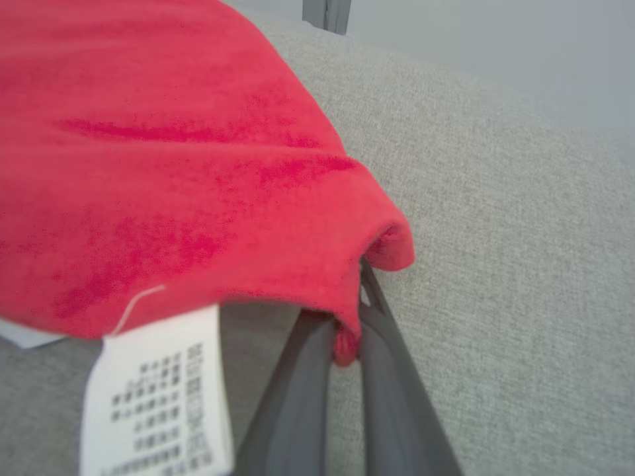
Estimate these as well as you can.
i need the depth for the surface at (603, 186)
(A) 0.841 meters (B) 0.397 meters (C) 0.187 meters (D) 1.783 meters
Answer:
C
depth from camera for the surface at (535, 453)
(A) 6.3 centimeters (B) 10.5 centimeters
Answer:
B
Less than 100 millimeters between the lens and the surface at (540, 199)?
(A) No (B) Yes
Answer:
A
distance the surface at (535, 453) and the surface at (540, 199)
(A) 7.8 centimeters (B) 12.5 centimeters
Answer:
B
